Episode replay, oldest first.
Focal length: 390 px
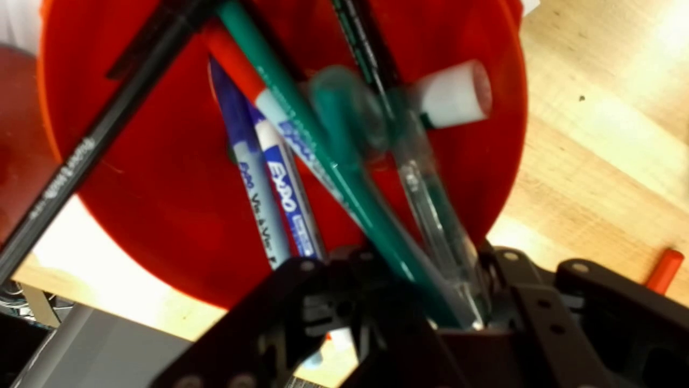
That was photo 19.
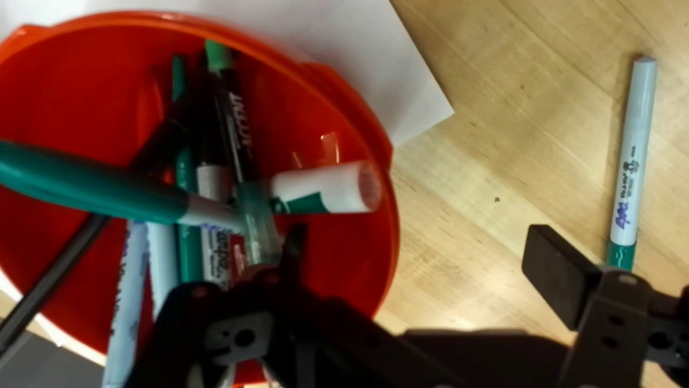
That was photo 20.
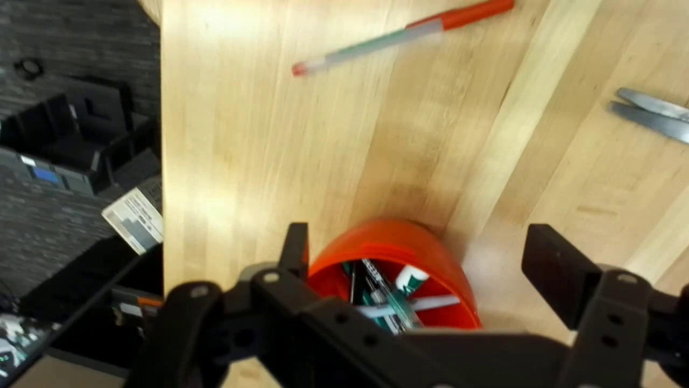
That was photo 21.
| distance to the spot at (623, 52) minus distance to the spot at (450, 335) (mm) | 145 |
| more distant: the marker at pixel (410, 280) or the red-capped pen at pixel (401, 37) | marker |
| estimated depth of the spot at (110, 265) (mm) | 1705 |
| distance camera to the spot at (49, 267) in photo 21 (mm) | 1931 |
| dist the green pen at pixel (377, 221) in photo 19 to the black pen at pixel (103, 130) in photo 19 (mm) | 79 |
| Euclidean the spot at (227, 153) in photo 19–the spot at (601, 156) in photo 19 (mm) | 186 |
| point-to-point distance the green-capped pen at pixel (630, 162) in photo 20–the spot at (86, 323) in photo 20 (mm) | 239 |
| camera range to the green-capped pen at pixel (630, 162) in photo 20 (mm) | 178 |
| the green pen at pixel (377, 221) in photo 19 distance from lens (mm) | 115 |
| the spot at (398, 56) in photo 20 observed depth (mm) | 170 |
